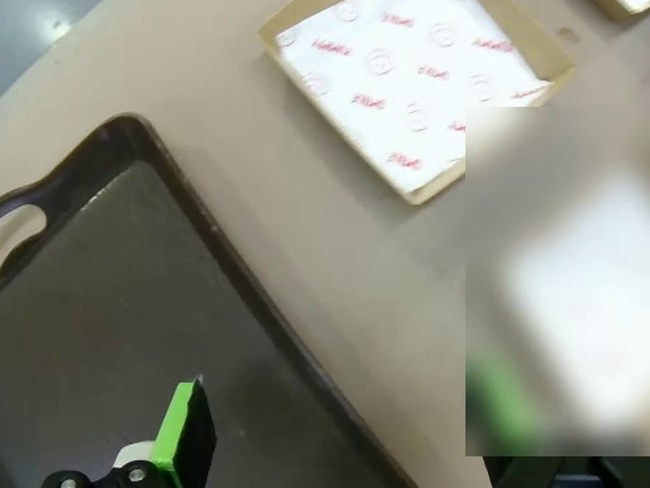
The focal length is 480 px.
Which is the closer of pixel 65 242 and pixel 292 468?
pixel 292 468

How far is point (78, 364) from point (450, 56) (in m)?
0.306

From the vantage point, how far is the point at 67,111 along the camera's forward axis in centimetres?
30.2

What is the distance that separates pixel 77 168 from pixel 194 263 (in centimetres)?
10.4

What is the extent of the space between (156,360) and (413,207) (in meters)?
0.176

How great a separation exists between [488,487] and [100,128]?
1.042 ft

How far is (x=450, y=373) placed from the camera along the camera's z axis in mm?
251

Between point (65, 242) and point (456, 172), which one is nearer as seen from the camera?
point (456, 172)

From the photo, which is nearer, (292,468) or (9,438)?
(292,468)

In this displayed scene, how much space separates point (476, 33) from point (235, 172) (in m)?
0.174

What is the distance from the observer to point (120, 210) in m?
0.285

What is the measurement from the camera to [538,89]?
262 millimetres

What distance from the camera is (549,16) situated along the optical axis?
0.267m

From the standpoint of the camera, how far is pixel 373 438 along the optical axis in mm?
230

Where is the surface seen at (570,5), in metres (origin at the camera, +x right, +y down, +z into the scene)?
(0.166, -0.161, 0.266)

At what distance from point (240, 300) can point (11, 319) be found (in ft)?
0.582

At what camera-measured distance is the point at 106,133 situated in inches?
10.81

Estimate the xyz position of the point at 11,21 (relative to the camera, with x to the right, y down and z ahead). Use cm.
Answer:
(-104.4, -72.6, 121.6)

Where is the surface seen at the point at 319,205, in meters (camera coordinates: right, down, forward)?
(-0.003, -0.022, 0.271)

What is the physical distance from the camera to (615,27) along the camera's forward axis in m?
0.261

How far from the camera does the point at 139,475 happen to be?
87mm
